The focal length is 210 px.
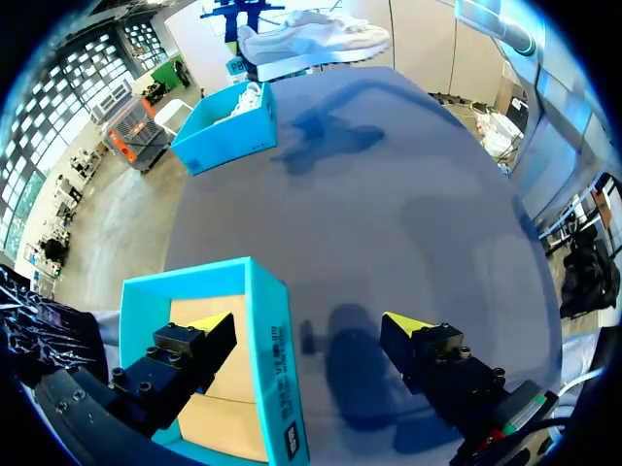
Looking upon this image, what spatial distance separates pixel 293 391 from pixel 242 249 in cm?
29.2

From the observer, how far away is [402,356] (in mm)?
79

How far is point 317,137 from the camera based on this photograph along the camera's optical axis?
0.54m

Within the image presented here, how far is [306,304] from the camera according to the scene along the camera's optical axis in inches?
13.33

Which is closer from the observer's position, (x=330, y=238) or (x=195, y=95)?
(x=330, y=238)

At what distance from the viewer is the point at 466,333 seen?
0.25 metres

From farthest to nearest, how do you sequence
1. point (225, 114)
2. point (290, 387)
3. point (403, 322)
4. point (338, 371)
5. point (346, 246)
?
point (225, 114), point (346, 246), point (338, 371), point (290, 387), point (403, 322)

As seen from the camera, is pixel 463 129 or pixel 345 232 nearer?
pixel 345 232

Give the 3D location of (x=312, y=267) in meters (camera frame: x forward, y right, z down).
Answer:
(0.367, 0.006, 0.053)

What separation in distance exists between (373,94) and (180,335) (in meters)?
0.87

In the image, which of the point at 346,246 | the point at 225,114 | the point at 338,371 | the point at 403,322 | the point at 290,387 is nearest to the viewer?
the point at 403,322

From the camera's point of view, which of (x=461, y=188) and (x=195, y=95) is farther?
(x=195, y=95)

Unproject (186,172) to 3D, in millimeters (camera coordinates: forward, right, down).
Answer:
(2001, -1434, -765)

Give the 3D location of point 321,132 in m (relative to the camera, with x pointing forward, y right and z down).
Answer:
(0.546, 0.035, -0.309)

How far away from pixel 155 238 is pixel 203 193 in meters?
1.66

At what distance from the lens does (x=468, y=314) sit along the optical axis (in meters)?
0.26

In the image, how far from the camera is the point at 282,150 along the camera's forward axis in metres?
0.54

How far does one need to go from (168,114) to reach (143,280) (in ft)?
7.04

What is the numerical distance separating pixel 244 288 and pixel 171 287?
0.14 meters

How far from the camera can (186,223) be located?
49.0 cm

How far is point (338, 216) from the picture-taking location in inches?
15.93

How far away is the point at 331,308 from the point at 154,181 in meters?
3.01

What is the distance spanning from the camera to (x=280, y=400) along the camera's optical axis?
0.647 ft
